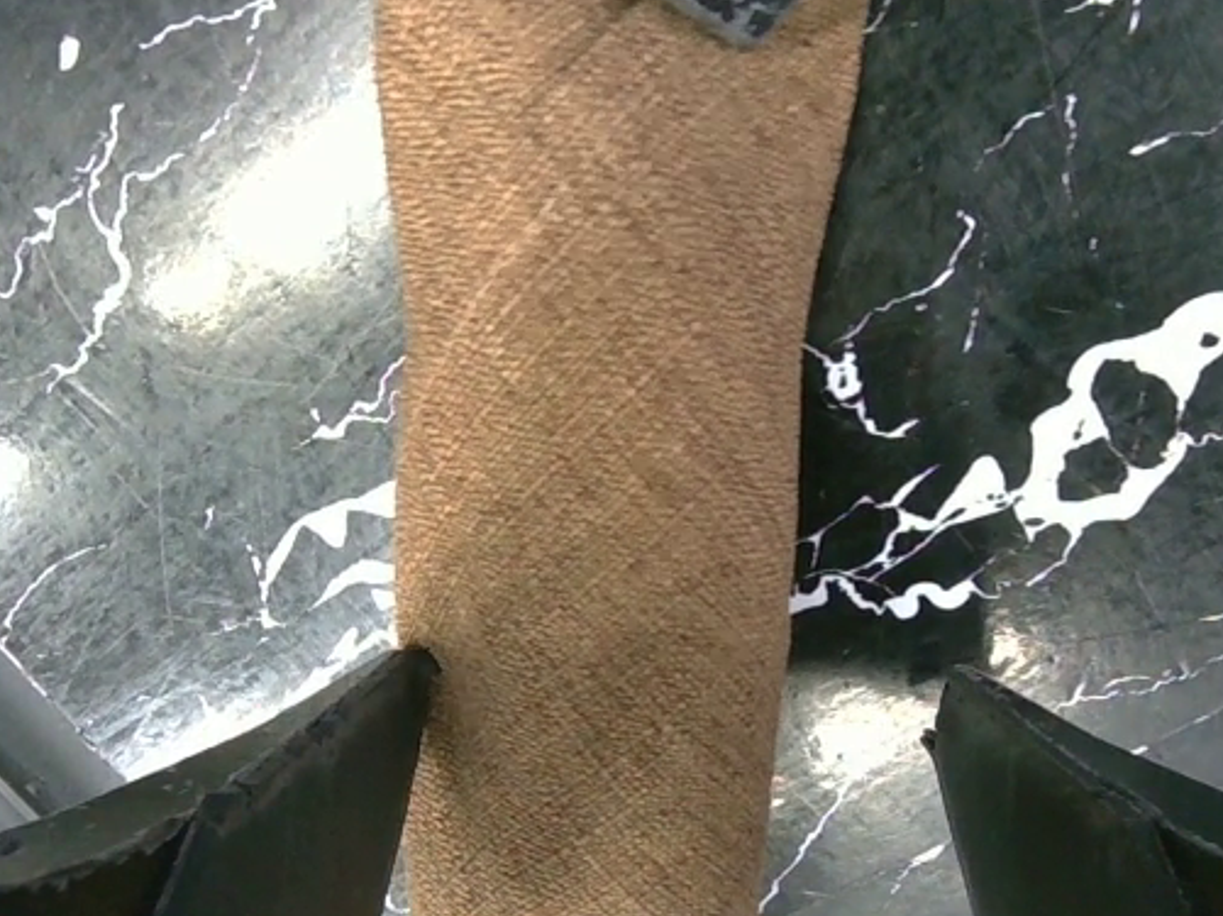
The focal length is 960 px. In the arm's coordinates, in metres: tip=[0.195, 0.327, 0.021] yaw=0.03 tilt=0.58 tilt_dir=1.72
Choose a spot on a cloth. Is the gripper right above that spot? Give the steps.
Cloth: at (613, 179)
Where the gripper would land: (669, 687)
Gap right in the picture ≈ -0.005 m
Gap up in the picture ≈ 0.073 m
Picture right, in the arm's axes = (cos(yaw), sin(yaw)) = (cos(0.03), sin(0.03)) = (1.000, 0.030)
Picture up, in the arm's axes = (-sin(yaw), cos(yaw)) = (-0.030, 1.000)
Move = gap right · picture right + gap up · picture up = -0.005 · (1.000, 0.030) + 0.073 · (-0.030, 1.000) = (-0.007, 0.073) m
Target = tip + move = (0.195, 0.327) + (-0.007, 0.073) = (0.188, 0.400) m
Length of the move = √((-0.007)² + 0.073²) = 0.073 m
Lined up (within 0.02 m)? 0.073 ≥ 0.02, so no
